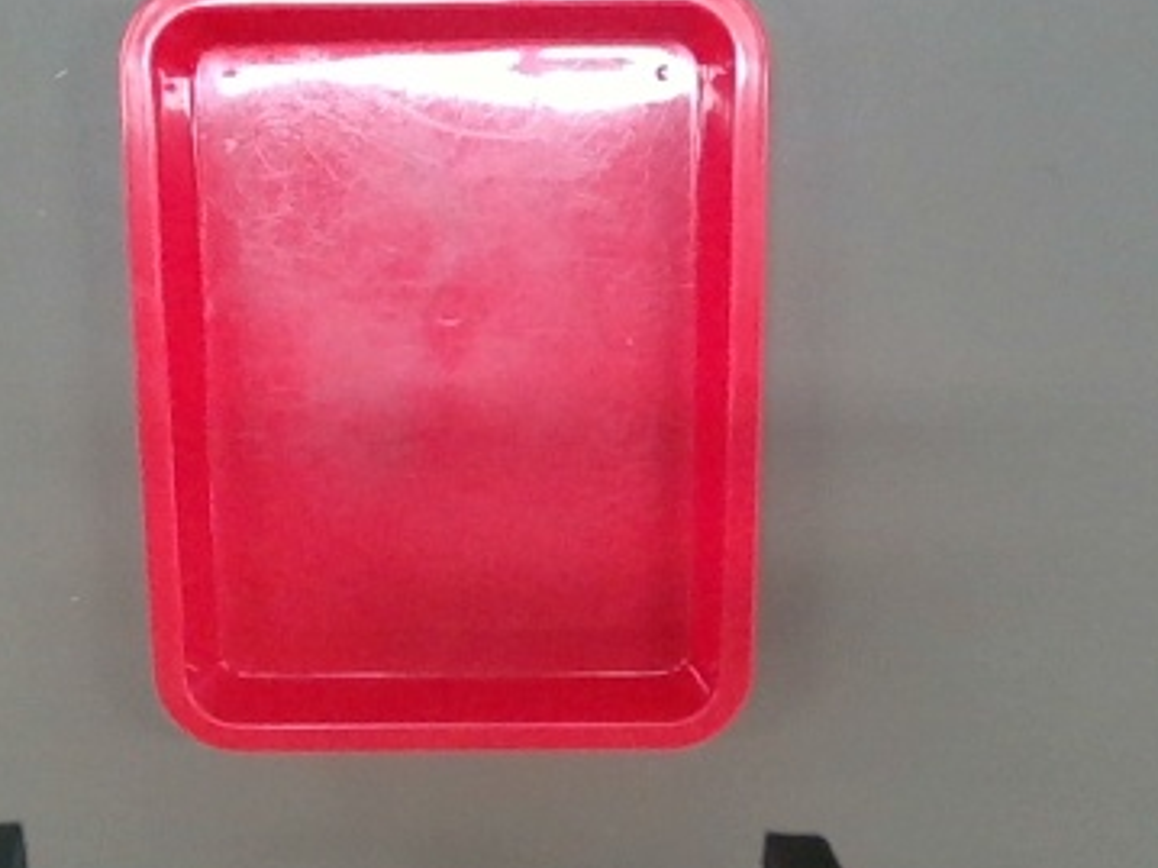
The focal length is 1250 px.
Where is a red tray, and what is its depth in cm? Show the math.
Pixel: (449, 214)
Opposite edges: (140, 359), (759, 359)
Size in pixels = 759 - 140 = 619 px
Actual size ~ 26.1 cm
Distance = focal length * actual size / size in pixels = 1250 * 26.1 / 619 = 52.7 cm
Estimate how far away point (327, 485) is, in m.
0.564
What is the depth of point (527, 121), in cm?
53.6
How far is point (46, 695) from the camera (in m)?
0.585
